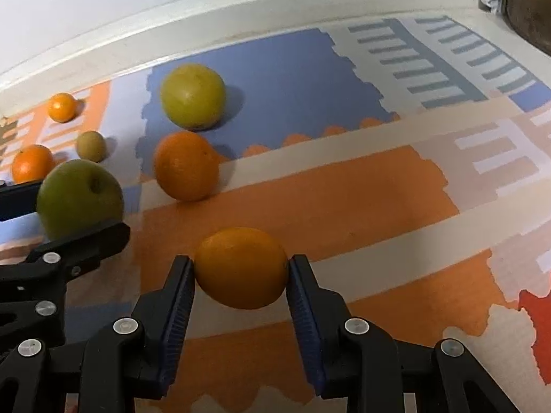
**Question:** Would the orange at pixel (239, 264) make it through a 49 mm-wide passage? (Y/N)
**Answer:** Y

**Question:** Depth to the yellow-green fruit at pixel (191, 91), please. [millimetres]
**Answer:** 218

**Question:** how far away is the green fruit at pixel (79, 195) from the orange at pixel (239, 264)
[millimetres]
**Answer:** 90

